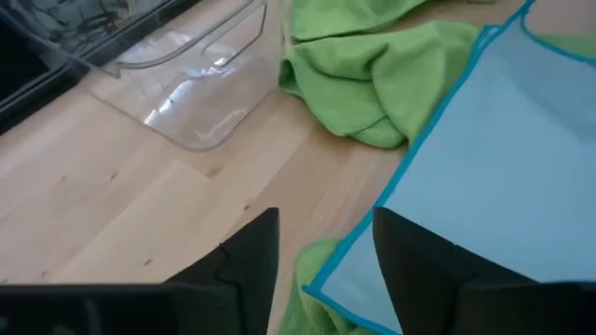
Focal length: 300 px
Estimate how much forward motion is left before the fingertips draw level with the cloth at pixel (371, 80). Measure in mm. 221 mm
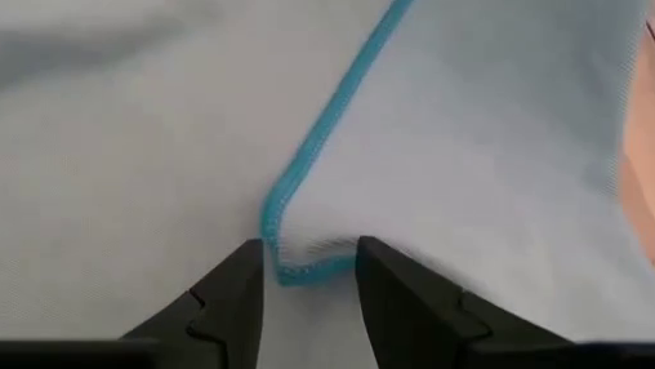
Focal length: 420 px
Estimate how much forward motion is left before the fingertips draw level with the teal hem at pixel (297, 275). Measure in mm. 20 mm
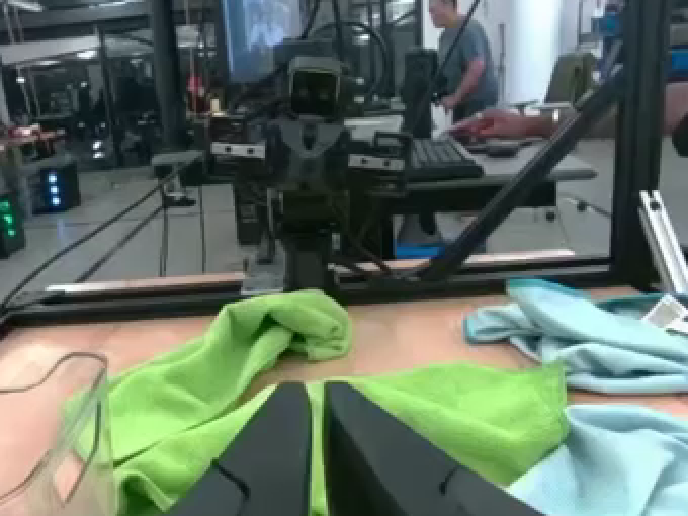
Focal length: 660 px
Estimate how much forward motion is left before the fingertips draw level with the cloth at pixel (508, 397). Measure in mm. 347 mm
